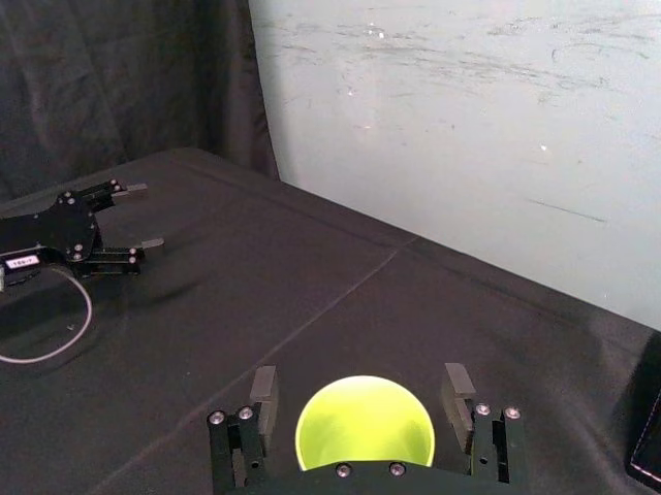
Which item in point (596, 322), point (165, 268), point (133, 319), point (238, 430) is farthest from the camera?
point (165, 268)

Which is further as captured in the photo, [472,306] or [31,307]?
[31,307]

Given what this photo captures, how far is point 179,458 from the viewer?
0.949 feet

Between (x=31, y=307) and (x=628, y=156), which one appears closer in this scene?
(x=31, y=307)

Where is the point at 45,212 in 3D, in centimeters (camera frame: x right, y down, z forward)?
(-25.5, -3.6, 35.6)

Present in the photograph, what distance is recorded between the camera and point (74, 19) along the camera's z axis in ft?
2.102

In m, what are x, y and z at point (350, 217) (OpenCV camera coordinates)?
(0.022, -0.050, 0.553)

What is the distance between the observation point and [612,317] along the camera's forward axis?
0.371 metres

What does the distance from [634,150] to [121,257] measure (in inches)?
24.08

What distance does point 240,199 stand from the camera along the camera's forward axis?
0.618m

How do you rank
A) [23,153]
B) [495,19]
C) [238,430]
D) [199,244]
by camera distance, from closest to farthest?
[238,430]
[199,244]
[495,19]
[23,153]

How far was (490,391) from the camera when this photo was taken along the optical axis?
1.043 ft

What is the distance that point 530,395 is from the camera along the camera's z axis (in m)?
0.312

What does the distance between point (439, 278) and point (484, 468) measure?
30.8cm

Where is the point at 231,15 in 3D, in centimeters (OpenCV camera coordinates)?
(-20.3, -47.1, 79.6)

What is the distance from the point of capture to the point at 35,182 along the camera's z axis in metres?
0.700

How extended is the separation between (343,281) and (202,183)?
359 mm

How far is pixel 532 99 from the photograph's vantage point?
0.582m

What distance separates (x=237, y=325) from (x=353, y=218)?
22.8cm

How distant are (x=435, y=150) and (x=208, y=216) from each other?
419mm

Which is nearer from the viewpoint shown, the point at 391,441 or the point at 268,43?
the point at 391,441

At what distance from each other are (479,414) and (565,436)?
18.4cm

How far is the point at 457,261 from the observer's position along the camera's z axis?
0.456 meters
